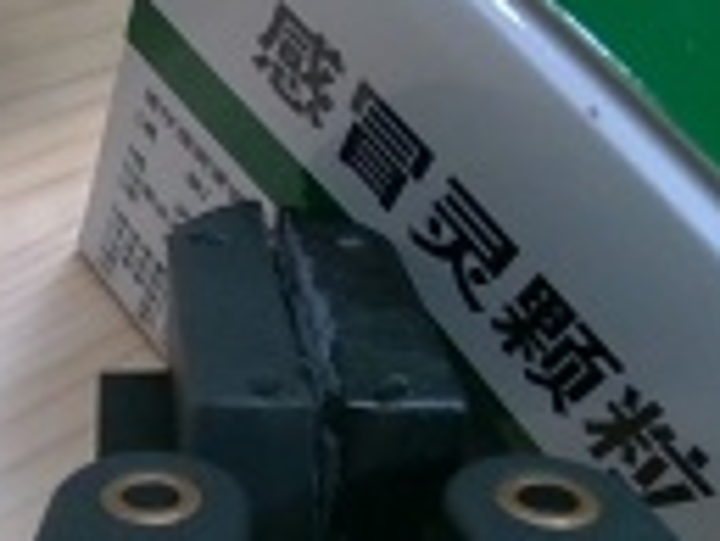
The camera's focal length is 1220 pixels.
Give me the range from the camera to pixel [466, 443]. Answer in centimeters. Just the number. 8.0
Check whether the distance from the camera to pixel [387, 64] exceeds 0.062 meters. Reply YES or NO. YES
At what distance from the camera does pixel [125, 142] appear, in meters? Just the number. 0.115
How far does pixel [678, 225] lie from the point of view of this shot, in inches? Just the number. 2.9
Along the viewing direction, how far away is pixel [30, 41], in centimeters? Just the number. 15.7
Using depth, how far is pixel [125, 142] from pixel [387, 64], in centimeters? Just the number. 3.9
